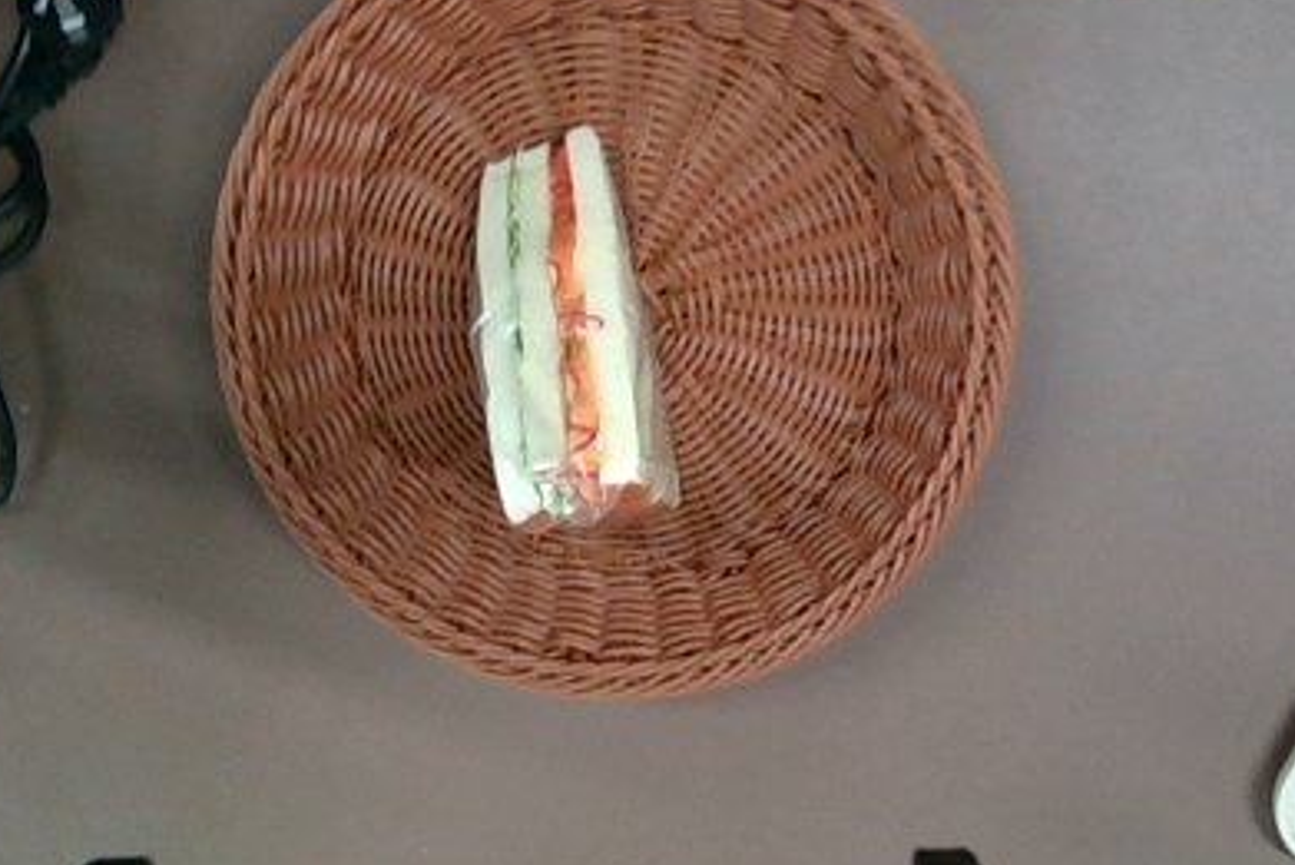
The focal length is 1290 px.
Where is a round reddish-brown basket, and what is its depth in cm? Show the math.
Location: (799, 154)
Opposite edges: (213, 296), (1015, 296)
Span in pixels = 1015 - 213 = 802 px
Physical span ≈ 28.9 cm
Depth = focal length * physical span / span in pixels = 1290 * 28.9 / 802 = 46.5 cm
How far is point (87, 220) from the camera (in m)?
0.52
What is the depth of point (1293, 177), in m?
0.49
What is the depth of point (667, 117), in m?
0.48
